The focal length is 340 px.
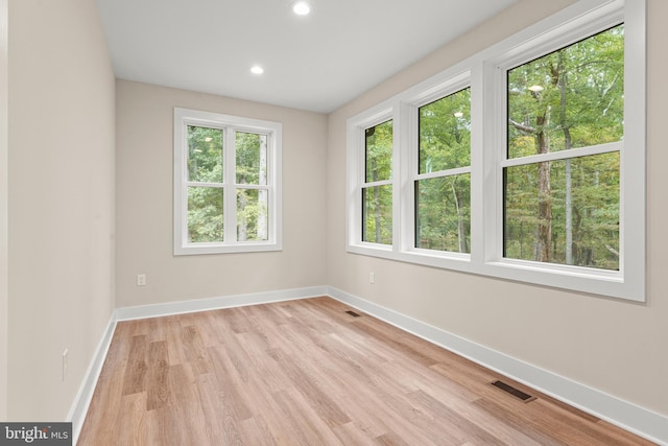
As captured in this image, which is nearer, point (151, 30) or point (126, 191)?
point (151, 30)

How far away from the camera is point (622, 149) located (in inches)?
75.0

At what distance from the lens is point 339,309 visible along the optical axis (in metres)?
4.11

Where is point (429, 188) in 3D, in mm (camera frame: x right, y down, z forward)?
(915, -330, 3287)

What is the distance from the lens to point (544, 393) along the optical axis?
2168 mm

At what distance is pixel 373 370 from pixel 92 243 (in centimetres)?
214

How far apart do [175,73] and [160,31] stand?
2.64 ft

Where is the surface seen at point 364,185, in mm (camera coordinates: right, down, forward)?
(378, -462, 4215)

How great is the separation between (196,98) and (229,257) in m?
1.92

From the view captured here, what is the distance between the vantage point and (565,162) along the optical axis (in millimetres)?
2260

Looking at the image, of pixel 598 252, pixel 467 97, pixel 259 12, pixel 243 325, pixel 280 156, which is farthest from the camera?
pixel 280 156

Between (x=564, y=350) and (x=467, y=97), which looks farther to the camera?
(x=467, y=97)

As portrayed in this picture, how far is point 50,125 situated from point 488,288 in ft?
9.01

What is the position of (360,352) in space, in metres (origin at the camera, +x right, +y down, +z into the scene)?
(0.22, 1.06, 2.82)

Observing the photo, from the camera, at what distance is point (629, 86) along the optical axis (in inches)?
71.4

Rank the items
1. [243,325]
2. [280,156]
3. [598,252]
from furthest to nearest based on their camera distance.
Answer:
[280,156]
[243,325]
[598,252]

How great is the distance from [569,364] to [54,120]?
9.80 ft

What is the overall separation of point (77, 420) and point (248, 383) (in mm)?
920

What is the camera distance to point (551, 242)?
2.33m

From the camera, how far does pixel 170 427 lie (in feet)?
5.97

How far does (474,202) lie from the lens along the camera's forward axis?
2691 mm

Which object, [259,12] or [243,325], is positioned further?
[243,325]

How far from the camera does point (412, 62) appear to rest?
10.7ft
